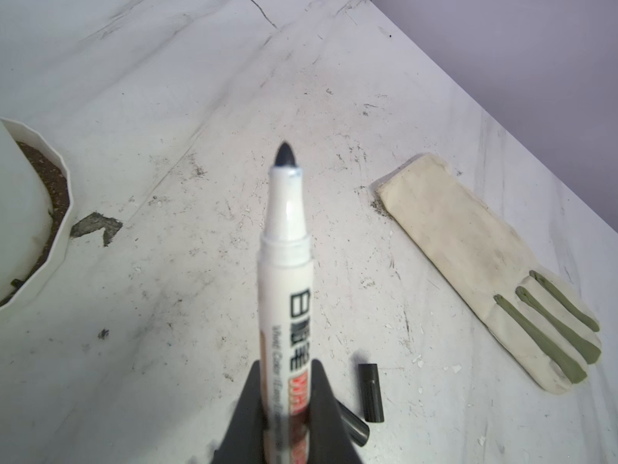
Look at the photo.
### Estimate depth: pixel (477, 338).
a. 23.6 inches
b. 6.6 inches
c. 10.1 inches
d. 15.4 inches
c.

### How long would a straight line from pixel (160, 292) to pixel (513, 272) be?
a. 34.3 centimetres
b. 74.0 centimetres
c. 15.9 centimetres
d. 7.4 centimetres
a.

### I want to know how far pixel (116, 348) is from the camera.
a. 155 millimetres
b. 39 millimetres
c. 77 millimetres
a.

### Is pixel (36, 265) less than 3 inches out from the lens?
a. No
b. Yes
a.

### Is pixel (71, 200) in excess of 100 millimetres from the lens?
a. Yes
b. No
a.

